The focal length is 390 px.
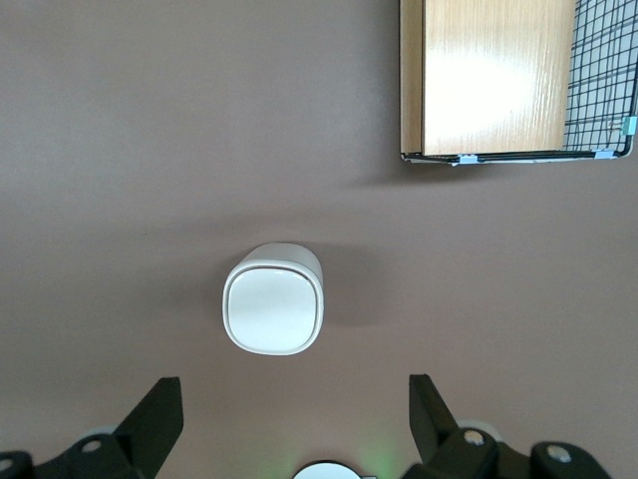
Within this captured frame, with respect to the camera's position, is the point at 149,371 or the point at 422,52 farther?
the point at 149,371

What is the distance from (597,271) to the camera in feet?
2.016

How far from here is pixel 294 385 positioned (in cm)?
67.8

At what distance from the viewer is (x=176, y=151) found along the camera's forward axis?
23.37 inches

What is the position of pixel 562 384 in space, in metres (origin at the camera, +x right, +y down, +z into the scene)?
(0.415, 0.251, 0.661)

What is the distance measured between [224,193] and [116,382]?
1.331ft

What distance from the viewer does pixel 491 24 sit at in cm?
41.7

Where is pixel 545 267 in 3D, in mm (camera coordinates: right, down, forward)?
(359, 45, 616)

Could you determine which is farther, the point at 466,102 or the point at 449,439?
the point at 466,102

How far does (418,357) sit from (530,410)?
228 millimetres

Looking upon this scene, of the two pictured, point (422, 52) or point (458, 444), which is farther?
point (422, 52)

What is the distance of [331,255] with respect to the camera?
0.623m

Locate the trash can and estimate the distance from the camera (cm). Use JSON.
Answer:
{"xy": [272, 299], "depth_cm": 50.2}

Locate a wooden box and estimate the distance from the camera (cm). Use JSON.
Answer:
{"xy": [497, 78], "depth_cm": 42.7}

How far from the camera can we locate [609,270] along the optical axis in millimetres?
613

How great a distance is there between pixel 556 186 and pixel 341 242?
1.126 feet

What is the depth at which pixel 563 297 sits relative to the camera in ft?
2.054

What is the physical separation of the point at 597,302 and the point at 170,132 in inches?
29.02

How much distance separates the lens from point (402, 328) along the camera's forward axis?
64.7 centimetres
